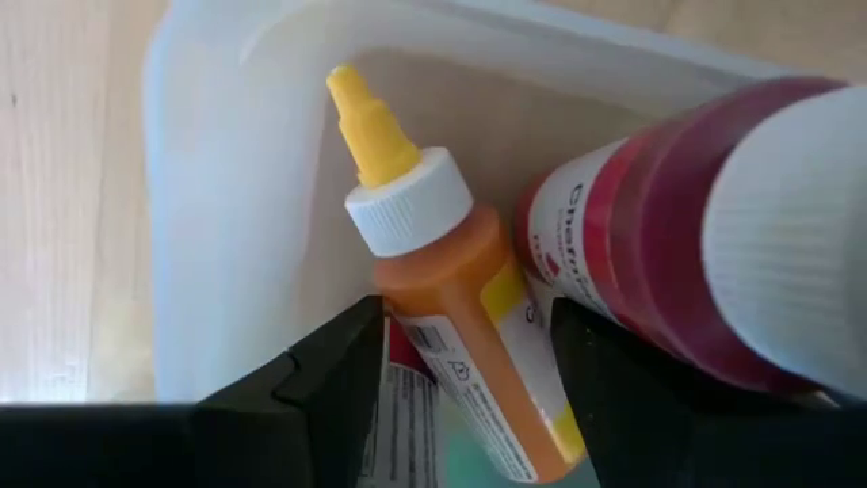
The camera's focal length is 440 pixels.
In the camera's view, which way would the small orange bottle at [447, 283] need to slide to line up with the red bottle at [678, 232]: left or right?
right
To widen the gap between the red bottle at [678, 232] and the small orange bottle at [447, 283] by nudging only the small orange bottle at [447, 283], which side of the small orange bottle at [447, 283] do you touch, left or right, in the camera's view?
right
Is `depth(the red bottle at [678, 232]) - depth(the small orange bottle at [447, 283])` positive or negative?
negative
